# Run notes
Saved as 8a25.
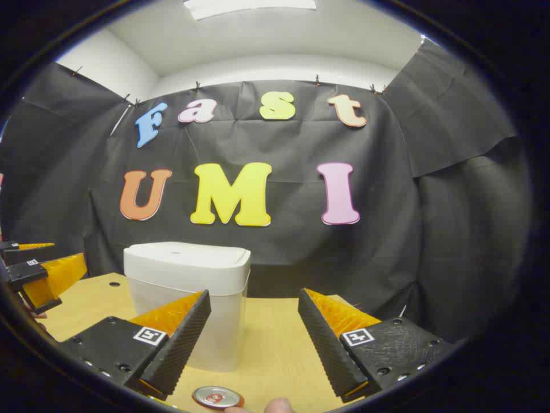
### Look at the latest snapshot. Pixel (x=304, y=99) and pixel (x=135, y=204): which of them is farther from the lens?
pixel (x=304, y=99)

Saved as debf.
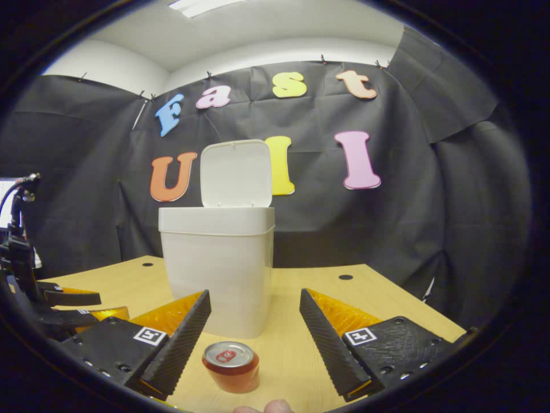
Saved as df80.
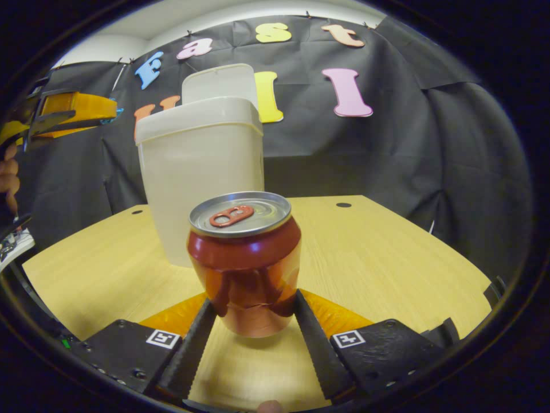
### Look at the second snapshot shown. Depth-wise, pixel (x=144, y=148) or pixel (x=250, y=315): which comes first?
pixel (x=250, y=315)

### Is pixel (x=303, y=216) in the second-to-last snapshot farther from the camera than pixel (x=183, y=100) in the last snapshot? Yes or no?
Yes.

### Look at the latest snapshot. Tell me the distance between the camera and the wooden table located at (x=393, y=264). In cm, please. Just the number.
25.0

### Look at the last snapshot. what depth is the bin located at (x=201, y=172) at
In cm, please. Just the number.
23.5

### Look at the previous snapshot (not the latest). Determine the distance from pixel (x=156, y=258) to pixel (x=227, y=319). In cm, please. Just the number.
72.9

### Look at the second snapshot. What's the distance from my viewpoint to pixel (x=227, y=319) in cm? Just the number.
27.1

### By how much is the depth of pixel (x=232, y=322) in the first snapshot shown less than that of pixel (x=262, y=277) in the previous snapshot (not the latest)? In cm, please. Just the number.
7.2

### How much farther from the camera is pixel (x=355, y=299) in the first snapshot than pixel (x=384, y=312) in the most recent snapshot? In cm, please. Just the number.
51.7

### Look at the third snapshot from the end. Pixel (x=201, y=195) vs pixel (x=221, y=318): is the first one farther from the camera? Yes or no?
Yes.

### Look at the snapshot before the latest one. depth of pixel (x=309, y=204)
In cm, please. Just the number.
73.6

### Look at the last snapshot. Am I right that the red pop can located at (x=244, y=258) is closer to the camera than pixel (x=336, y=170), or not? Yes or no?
Yes.

